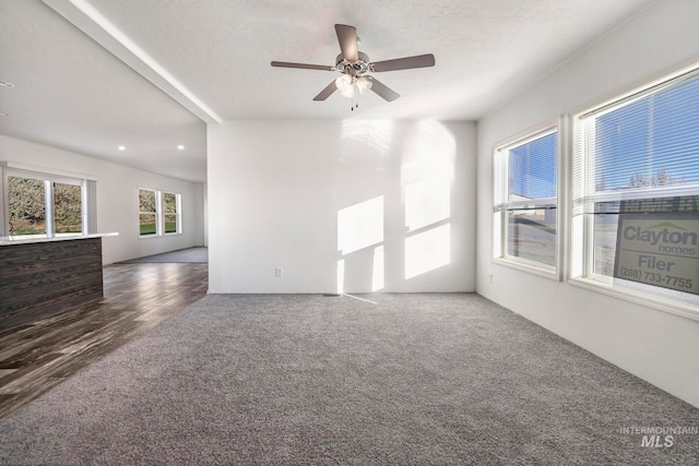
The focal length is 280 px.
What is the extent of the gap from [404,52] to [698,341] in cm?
293

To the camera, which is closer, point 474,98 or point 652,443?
point 652,443

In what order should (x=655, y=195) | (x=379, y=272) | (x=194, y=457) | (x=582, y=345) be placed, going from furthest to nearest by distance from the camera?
1. (x=379, y=272)
2. (x=582, y=345)
3. (x=655, y=195)
4. (x=194, y=457)

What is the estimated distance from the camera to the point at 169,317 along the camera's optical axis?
3340 millimetres

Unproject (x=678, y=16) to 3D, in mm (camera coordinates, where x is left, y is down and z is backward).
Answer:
(-2118, -1391, -1833)

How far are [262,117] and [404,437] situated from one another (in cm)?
413

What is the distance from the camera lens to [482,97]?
350cm

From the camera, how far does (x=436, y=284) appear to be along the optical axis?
4402mm

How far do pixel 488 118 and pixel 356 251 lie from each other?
105 inches

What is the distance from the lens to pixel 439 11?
81.7 inches

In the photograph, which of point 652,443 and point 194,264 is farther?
point 194,264

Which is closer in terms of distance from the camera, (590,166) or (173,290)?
(590,166)

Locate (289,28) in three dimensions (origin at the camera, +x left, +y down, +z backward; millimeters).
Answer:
(471, -1617, -2256)

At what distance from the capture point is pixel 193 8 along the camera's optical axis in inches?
80.0

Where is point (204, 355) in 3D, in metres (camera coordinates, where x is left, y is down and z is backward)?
(1.21, 1.03, -2.39)

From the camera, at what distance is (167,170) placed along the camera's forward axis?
27.2 feet

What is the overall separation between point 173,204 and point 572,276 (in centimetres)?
1092

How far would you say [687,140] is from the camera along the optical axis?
6.07 ft

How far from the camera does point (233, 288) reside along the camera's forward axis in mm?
4363

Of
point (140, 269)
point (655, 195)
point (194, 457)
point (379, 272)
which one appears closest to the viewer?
point (194, 457)

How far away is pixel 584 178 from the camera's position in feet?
8.46

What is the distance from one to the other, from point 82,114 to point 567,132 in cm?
596

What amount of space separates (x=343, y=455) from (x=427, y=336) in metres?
1.62
